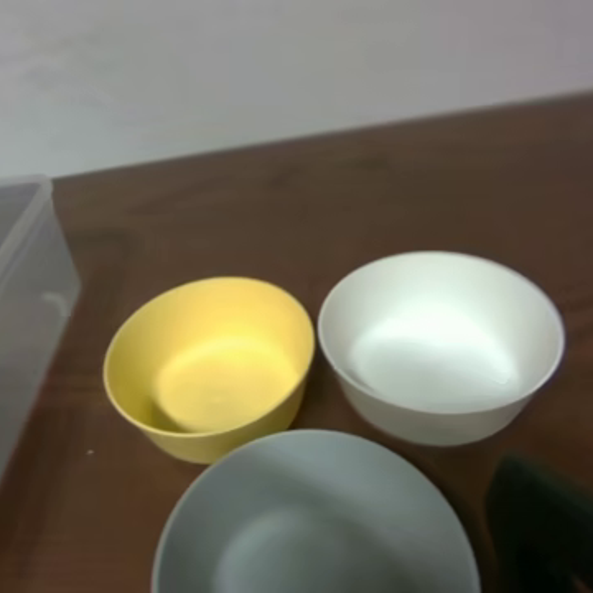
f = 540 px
**Question:** Which is at less depth: the white bowl seen at 438,328 or the grey bowl seen at 312,516? Tell me briefly.
**Answer:** The grey bowl is closest.

**Question:** gripper aperture needed for the white bowl seen at 438,328 in inches? Tell me briefly.
**Answer:** 4.7 inches

**Question:** I'd like the distance from the camera to the yellow bowl seen at 208,356. Give it in inches. Tell me briefly.
**Answer:** 13.9 inches, roughly.

